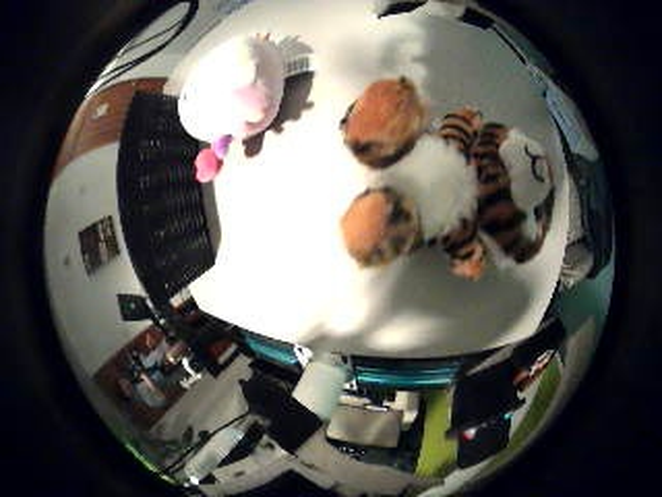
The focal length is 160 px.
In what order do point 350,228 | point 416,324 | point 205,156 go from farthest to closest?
point 416,324 > point 205,156 > point 350,228

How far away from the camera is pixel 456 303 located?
133 millimetres

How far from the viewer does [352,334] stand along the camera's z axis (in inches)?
7.68

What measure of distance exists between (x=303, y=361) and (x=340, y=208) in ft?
1.27

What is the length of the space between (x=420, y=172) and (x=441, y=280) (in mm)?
118

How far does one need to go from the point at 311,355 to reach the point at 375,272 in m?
0.28

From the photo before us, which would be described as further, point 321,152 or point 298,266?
point 298,266

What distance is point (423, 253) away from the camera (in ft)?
0.43

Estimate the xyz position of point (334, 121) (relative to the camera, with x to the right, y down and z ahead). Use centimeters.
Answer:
(0.5, -11.2, 11.9)

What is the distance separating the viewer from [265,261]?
203mm

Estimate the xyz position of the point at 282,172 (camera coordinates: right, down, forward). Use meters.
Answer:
(-0.049, -0.075, 0.152)

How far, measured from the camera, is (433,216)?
0.229 ft

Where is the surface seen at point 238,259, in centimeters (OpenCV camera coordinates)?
(-14.2, 2.5, 22.4)

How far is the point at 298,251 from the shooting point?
17.8 centimetres

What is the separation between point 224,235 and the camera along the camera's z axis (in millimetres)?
219

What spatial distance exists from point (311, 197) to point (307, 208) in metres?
0.01

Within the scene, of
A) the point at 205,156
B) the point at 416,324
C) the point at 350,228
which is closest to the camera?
the point at 350,228

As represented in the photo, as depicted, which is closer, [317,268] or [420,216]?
[420,216]

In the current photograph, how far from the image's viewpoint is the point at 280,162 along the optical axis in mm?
149

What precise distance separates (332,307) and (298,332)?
94 mm

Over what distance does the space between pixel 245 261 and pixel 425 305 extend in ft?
0.81

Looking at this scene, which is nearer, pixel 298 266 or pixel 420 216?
pixel 420 216

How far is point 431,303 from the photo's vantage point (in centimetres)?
14.4
